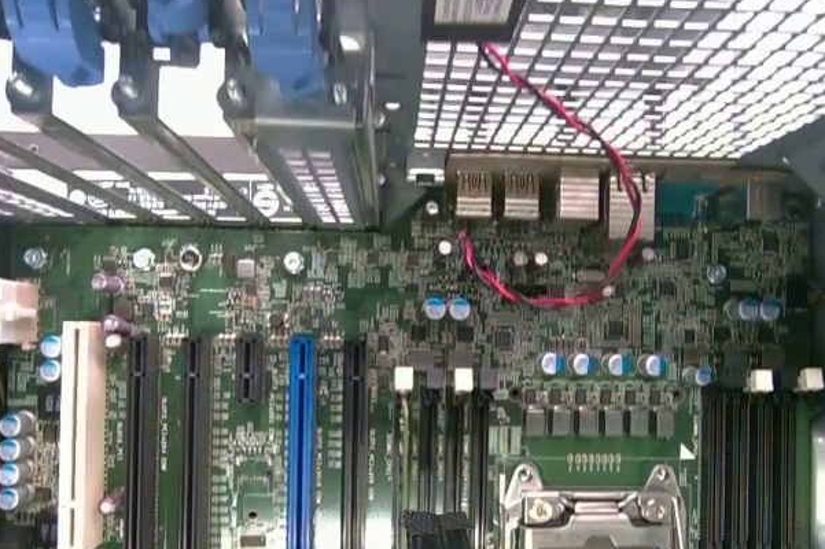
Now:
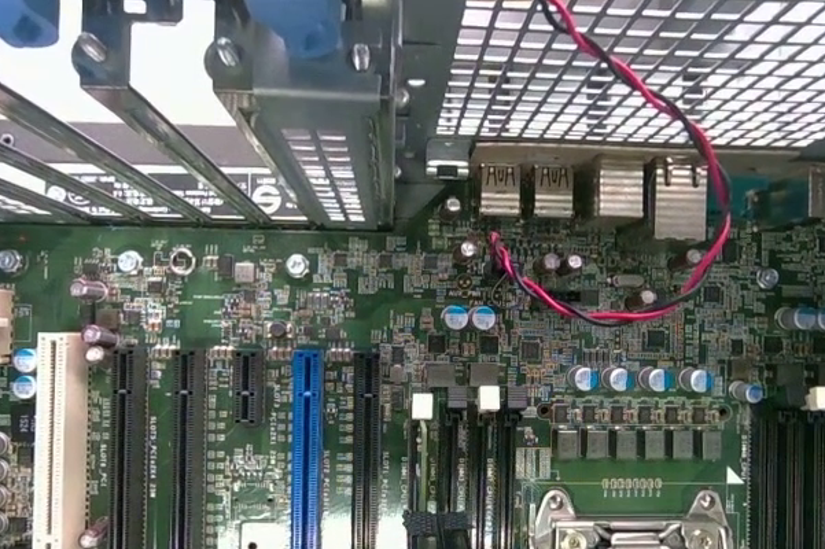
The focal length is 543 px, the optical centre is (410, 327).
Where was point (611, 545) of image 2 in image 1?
[574, 513]
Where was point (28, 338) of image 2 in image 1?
[52, 327]
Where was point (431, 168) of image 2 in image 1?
[411, 176]
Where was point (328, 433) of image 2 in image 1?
[321, 412]
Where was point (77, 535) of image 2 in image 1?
[97, 503]
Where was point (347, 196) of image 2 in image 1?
[336, 202]
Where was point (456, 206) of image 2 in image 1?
[434, 209]
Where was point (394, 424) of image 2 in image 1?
[380, 405]
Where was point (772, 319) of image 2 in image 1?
[720, 310]
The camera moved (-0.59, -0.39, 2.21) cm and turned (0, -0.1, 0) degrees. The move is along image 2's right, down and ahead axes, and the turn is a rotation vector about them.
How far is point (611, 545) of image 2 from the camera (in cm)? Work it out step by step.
Match in image 1: (574, 513)
Lens distortion: small
With the camera's turn undone = (574, 513) rotated by (0, 0.1, 0) degrees = (575, 513)
Parallax in x = 575 - 611 = -36 px
Pixels from centre = 575 - 410 = 165 px
Depth = (focal length * move right - pixels from centre * move ahead) / parallax = (543 * (-0.59) - 165 * 2.21) / (-36) = (-320.37 - 364.65) / (-36) = -685.02 / (-36) = 19.0 cm
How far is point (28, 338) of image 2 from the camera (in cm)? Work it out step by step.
Match in image 1: (52, 327)
Lens distortion: small
With the camera's turn undone = (52, 327) rotated by (0, 0.1, 0) degrees = (53, 327)
Parallax in x = 53 - 28 = 25 px
Pixels from centre = 53 - 410 = -357 px
Depth = (focal length * move right - pixels from centre * move ahead) / parallax = (543 * (-0.59) - (-357) * 2.21) / 25 = (-320.37 - (-788.97)) / 25 = 468.6 / 25 = 18.7 cm
